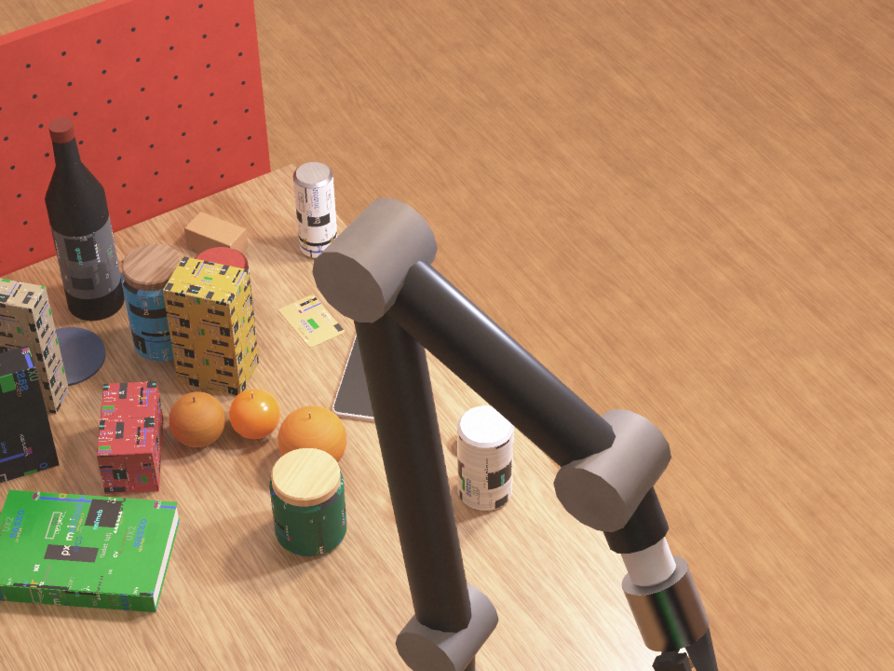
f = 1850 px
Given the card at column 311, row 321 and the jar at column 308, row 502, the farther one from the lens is the card.
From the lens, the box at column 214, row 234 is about 253 centimeters away.
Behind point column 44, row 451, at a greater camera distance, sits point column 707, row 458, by 124 centimeters.
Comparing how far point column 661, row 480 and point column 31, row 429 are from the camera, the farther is point column 661, row 480.
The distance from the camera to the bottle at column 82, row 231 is 235 centimeters.
